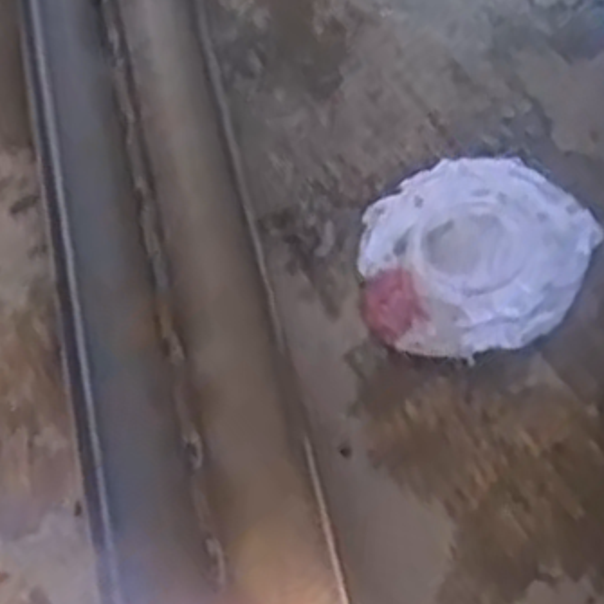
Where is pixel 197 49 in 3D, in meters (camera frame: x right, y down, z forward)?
(-0.087, -0.212, 1.057)

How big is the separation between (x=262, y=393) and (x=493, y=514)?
0.597ft

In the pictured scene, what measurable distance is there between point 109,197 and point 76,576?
29.1 centimetres

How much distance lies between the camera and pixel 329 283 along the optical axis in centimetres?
94.6

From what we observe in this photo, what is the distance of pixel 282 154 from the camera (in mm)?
1023

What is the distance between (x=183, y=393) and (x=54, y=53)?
0.352 m

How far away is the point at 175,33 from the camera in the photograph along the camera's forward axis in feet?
3.499

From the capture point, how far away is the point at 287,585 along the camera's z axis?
0.805 m

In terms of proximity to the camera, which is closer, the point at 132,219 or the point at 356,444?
the point at 356,444

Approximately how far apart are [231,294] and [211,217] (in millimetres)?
71

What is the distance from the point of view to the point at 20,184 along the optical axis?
1.030 meters

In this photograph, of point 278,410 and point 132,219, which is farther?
point 132,219

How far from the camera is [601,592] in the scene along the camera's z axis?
793 mm

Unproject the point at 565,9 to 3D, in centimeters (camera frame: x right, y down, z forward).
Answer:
(22.2, -24.7, 103.1)

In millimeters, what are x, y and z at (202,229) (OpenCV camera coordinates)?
(-75, -56, 969)

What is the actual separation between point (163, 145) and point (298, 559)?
0.364 metres

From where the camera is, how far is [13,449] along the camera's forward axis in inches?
36.45

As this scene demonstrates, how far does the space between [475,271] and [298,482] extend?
0.197 m

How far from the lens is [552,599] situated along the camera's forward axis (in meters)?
0.797

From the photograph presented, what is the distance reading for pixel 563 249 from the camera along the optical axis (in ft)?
2.932
